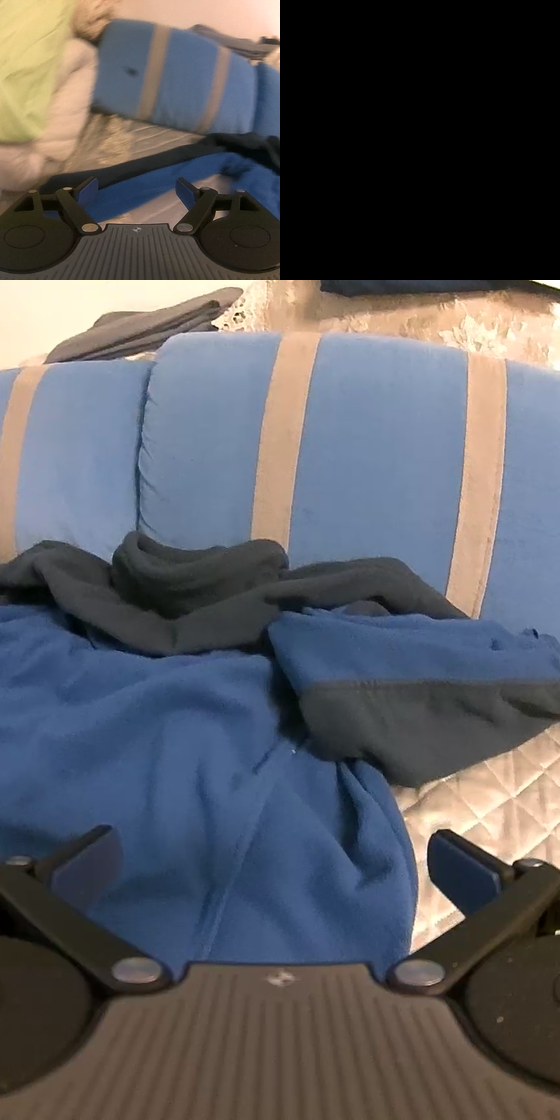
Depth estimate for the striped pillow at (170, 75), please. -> approximately 425 millimeters
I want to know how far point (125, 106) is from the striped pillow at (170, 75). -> approximately 162 millimeters
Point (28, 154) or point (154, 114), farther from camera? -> point (154, 114)
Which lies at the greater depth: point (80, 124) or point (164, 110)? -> point (164, 110)
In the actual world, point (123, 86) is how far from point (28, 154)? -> approximately 305 millimeters
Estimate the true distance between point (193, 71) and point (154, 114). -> approximately 178 millimeters
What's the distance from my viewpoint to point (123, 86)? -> approximately 435 millimeters
